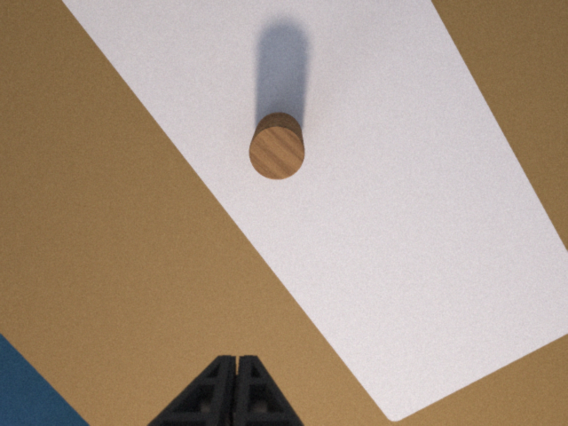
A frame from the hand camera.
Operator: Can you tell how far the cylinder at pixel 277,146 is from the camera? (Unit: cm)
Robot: Estimated at 34 centimetres.
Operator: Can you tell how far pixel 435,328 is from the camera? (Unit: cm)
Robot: Estimated at 46 centimetres.
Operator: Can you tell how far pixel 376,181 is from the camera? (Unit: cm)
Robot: Estimated at 41 centimetres.
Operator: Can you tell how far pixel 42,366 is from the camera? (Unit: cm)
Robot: Estimated at 48 centimetres.
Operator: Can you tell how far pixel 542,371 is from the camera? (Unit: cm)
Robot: Estimated at 48 centimetres.
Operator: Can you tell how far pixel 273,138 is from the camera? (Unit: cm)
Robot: Estimated at 34 centimetres.
